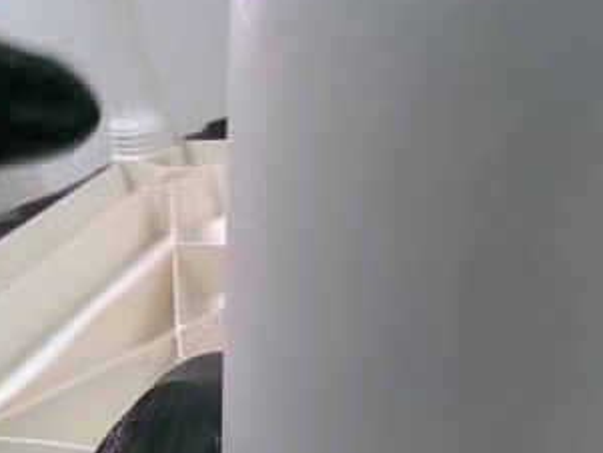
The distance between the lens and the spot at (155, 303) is 17.2 in.
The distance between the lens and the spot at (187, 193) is 22.8 in.
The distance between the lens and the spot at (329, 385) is 2.1 in.
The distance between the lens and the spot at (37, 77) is 7.4 in.
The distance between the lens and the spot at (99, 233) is 20.9 in.
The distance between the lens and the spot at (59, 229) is 20.1 in.
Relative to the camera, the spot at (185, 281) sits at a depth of 17.2 in.
